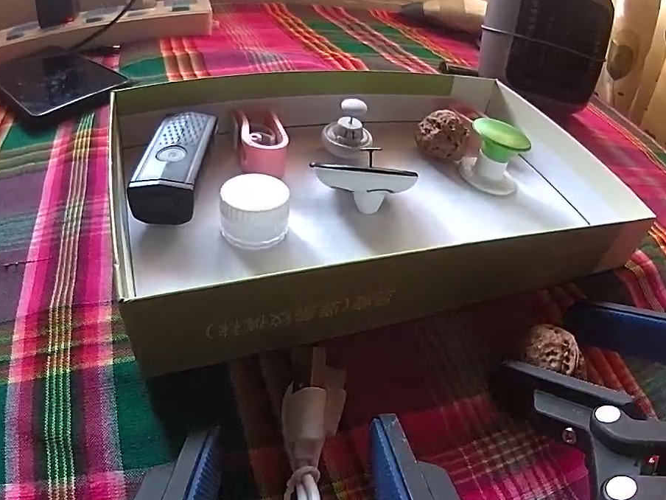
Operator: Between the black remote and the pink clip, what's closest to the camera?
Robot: black remote
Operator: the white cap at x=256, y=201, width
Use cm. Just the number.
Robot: 2.6
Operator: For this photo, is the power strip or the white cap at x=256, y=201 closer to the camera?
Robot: white cap
